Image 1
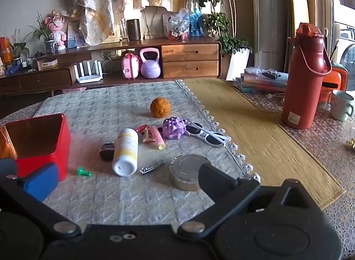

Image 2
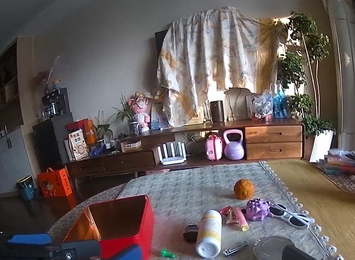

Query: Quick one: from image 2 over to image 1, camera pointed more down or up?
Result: down
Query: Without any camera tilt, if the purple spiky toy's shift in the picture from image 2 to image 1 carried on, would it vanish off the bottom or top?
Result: top
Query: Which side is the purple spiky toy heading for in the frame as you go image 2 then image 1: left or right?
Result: left
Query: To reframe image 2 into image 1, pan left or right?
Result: right
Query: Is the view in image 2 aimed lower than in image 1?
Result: no
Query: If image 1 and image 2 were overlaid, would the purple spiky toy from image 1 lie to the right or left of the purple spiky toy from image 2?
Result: left
